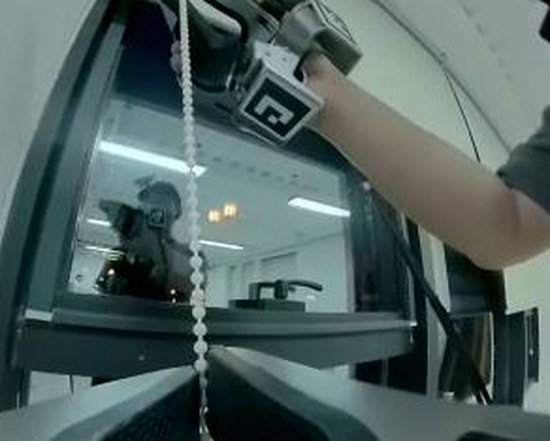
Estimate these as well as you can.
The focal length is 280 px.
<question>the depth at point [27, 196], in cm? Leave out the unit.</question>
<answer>25.6</answer>
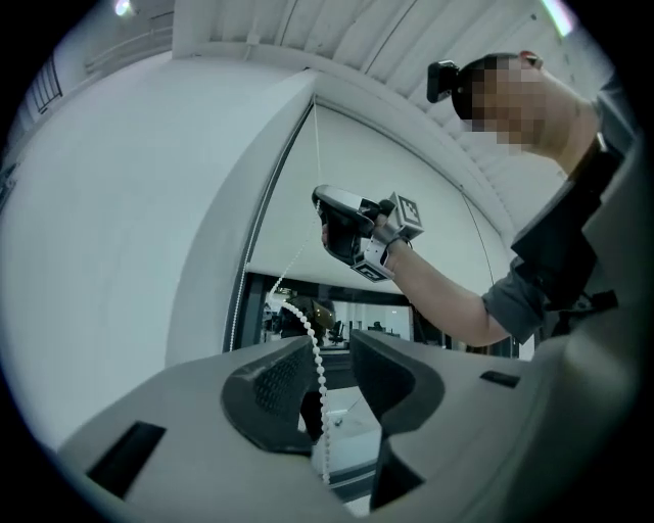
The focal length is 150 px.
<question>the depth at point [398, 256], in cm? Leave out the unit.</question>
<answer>24.1</answer>
